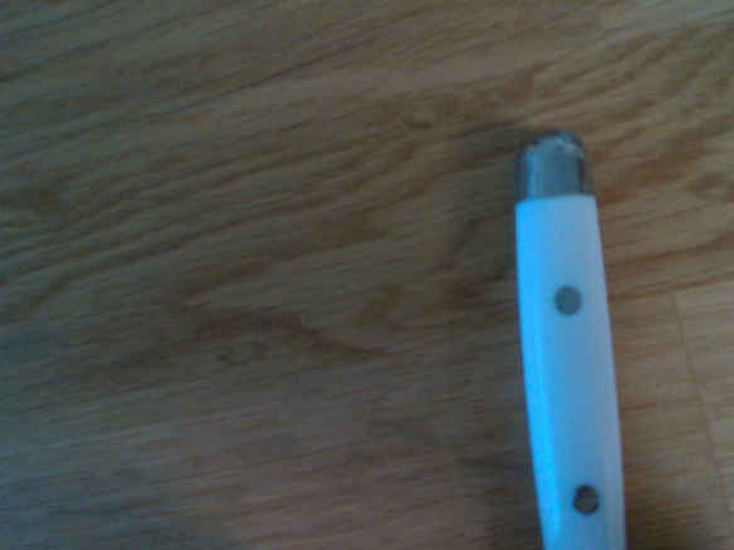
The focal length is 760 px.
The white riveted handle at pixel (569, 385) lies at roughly 5.0 inches from the camera.
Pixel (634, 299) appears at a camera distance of 5.6 inches.
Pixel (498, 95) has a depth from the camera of 5.8 inches.
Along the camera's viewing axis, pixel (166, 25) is 6.0 inches out.
